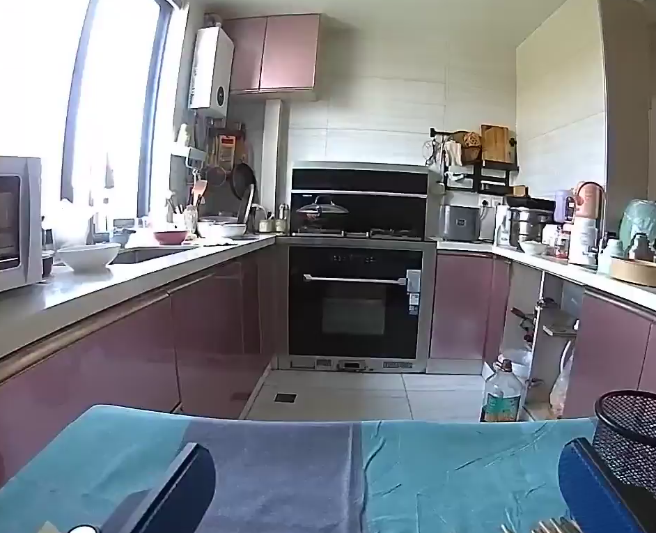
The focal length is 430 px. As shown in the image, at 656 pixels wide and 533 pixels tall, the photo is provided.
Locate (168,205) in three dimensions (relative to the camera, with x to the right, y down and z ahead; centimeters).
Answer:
(-86.7, -34.6, 220.1)

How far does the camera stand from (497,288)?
7.440 feet

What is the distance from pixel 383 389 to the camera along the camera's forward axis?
7.293ft

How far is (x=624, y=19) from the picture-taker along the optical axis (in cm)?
147.1

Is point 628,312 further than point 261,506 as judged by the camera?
Yes

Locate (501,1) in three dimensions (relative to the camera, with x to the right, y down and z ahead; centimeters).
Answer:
(94.4, -161.6, 204.2)

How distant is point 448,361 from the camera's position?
7.960ft

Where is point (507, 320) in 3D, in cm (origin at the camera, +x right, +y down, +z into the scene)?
(92.7, 26.6, 207.6)

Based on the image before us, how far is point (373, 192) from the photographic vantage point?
274.7 cm

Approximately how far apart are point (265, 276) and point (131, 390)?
59.35 inches

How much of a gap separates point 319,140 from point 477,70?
1237mm

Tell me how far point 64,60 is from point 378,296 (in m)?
2.010

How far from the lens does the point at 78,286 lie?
0.736m

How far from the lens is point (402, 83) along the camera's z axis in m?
2.785

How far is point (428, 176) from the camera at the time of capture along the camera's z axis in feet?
8.999

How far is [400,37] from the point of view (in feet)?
8.977

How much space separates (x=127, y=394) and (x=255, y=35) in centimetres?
251.8

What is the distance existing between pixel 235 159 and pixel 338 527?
275.5 cm

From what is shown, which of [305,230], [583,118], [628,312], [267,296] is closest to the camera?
[628,312]

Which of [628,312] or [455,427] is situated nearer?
[455,427]

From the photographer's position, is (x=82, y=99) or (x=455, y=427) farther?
(x=82, y=99)

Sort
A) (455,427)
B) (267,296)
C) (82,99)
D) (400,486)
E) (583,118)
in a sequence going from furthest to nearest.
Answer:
(267,296), (583,118), (82,99), (455,427), (400,486)

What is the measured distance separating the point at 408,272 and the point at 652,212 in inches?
52.93
